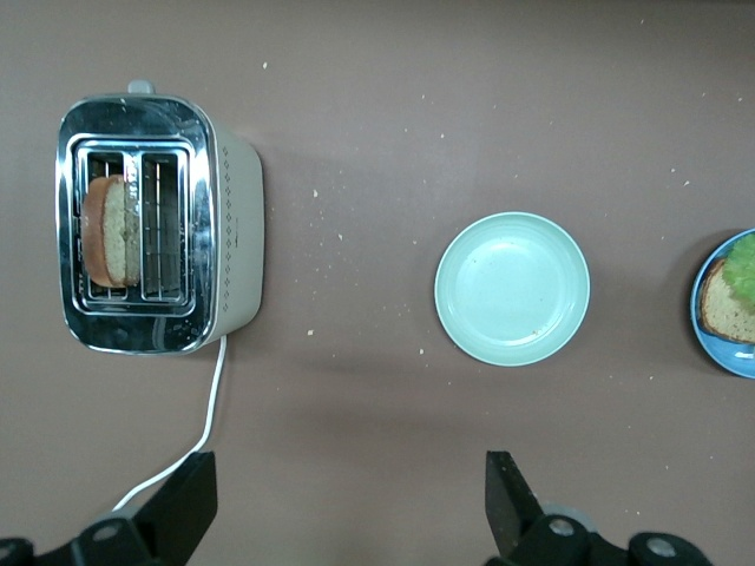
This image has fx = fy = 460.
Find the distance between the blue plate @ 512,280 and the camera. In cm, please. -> 60 cm.
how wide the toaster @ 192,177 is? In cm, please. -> 21 cm.
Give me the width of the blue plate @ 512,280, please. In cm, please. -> 20 cm.
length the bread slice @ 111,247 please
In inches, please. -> 4 in.
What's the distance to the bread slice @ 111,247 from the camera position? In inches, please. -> 16 in.
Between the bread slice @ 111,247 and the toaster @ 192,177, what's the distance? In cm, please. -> 9 cm.
